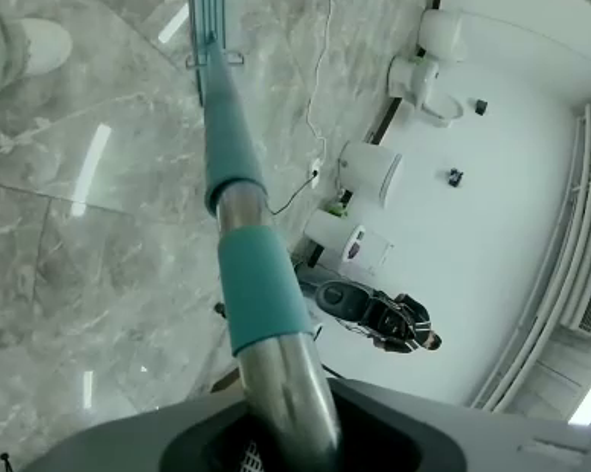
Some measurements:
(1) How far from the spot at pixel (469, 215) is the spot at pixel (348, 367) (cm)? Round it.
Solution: roughly 225 cm
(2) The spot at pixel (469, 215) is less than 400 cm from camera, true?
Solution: yep
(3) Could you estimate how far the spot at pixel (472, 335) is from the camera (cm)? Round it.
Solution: roughly 199 cm
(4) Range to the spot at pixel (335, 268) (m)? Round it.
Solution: roughly 2.27 m
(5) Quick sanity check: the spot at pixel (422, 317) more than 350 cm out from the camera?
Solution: nope
